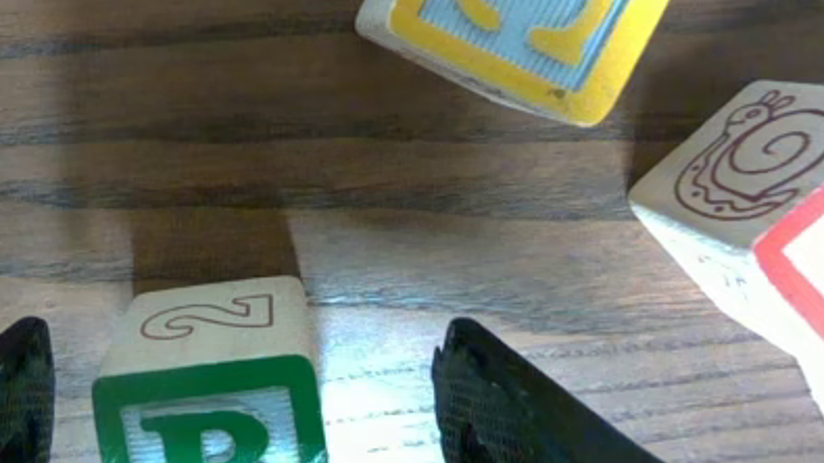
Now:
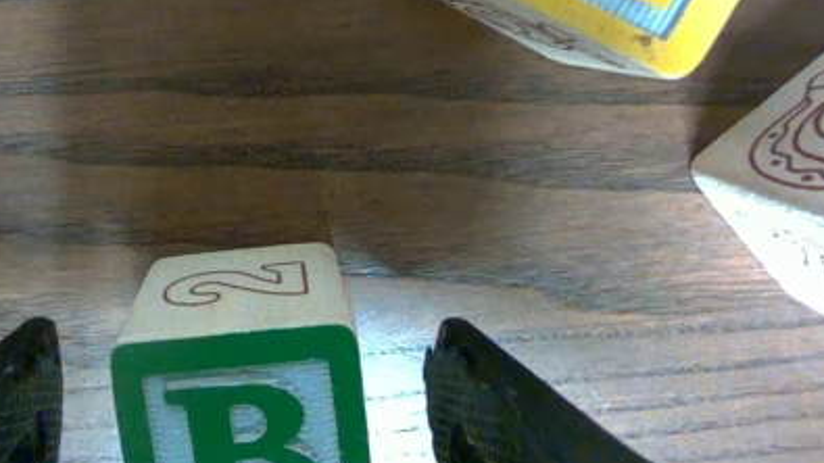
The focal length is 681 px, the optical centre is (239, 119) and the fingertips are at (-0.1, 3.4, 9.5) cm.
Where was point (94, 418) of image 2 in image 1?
[83, 445]
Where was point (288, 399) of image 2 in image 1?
[254, 424]
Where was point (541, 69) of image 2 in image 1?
[487, 111]
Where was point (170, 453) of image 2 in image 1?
out of view
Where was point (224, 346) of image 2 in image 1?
[194, 376]
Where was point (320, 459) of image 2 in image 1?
out of view
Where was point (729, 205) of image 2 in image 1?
[661, 232]
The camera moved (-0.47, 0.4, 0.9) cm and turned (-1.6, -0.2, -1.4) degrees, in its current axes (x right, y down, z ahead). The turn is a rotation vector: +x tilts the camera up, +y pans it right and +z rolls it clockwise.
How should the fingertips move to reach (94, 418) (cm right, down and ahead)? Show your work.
Match in image 1: (83, 445)
Lens distortion: small, but there's too little parallax to triangulate reliably
Depth by eye ≈ 11.6 cm
Right of the camera = (x - centre x) * depth / focal length = (94 - 239) * 11.6 / 681 = -2.5 cm
Down from the camera = (y - centre y) * depth / focal length = (418 - 119) * 11.6 / 681 = 5.1 cm
From the fingertips = (right, down, depth) - fingertips = (-2.5, 5.1, 11.6) - (-0.1, 3.4, 9.5) = (-2.4, 1.7, 2.1) cm
Between the fingers? no
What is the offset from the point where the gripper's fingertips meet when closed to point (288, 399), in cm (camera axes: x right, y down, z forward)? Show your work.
Match in image 1: (254, 424)
Lens distortion: small
Without the rotation = (254, 424) rotated by (1.6, 0.2, 1.4) degrees = (249, 402)
Parallax in x = 249 - 288 = -39 px
Pixels from centre = 249 - 239 = 10 px
Depth = (focal length * move right - pixels from centre * move ahead) / parallax = (681 * (-0.47) - 10 * 0.9) / (-39) = (-320.07 - 9) / (-39) = -329.07 / (-39) = 8.4 cm
Right of the camera = (x - centre x) * depth / focal length = (288 - 239) * 8.4 / 681 = 0.6 cm
Down from the camera = (y - centre y) * depth / focal length = (399 - 119) * 8.4 / 681 = 3.5 cm
From the fingertips = (right, down, depth) - fingertips = (0.6, 3.5, 8.4) - (-0.1, 3.4, 9.5) = (0.7, 0.1, -1.1) cm
Between the fingers? yes
